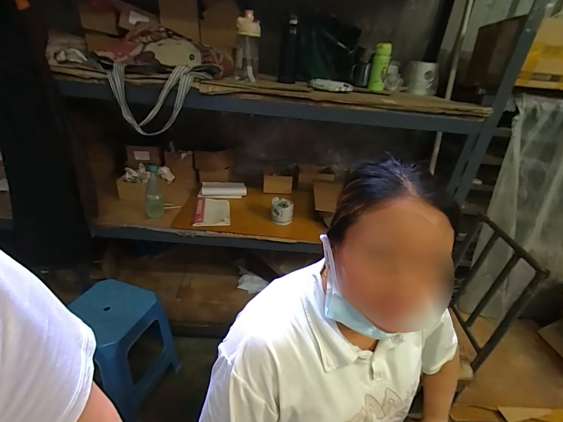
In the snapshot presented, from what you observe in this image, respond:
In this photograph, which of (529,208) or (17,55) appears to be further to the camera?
(529,208)

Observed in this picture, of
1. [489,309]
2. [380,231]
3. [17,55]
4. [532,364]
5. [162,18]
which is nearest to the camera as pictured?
[380,231]

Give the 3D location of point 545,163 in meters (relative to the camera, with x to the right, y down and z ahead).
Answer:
(1.117, -0.200, 1.268)

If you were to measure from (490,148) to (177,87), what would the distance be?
1.250 metres

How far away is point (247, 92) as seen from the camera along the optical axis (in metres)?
0.905

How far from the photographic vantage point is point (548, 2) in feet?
2.739

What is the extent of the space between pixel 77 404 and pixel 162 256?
1.442m

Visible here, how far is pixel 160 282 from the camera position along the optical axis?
5.095 ft

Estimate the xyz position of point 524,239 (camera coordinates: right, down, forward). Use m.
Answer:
(1.144, 0.135, 1.412)

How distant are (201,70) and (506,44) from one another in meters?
1.167

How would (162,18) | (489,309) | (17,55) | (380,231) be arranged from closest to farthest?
(380,231) < (17,55) < (162,18) < (489,309)

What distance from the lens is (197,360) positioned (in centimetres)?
137.9

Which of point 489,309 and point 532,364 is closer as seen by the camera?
point 532,364

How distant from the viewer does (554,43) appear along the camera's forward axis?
1.049 metres

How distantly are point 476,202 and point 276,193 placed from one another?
37.70 inches

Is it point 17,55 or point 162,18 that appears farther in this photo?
point 162,18

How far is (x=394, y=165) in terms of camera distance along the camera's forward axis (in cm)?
42.5

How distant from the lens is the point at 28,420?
20.5 cm

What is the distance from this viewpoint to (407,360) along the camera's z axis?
527 millimetres

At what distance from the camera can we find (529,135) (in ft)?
4.054

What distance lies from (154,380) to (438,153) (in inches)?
62.44

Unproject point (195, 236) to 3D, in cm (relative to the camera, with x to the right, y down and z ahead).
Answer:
(-33.1, 9.9, 115.1)

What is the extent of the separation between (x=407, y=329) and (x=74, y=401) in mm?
360
